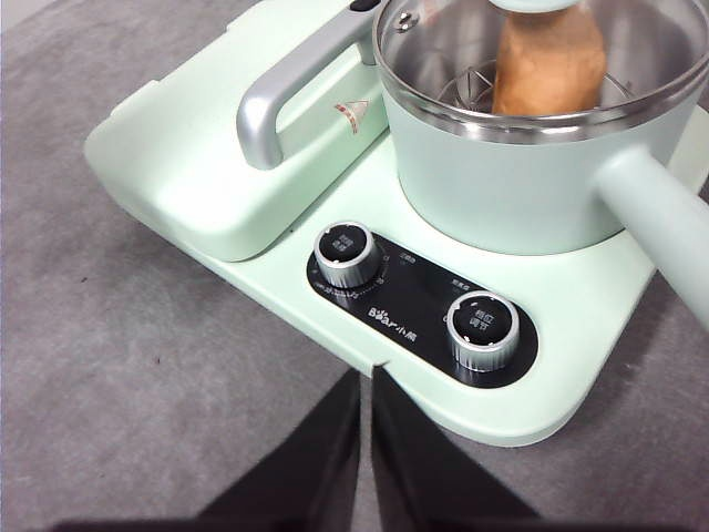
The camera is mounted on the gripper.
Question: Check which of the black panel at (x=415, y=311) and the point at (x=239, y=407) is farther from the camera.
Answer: the point at (x=239, y=407)

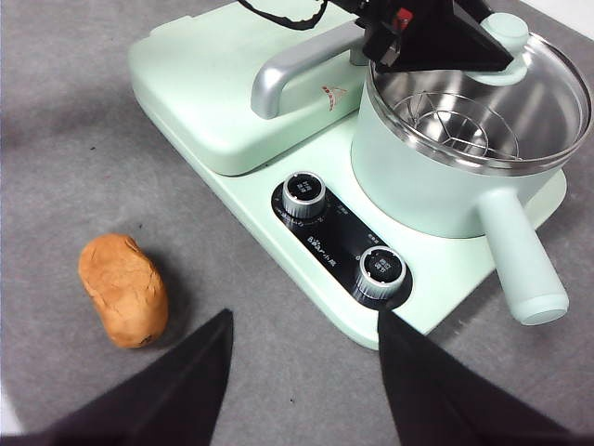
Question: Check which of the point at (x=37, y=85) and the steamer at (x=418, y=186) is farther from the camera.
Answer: the point at (x=37, y=85)

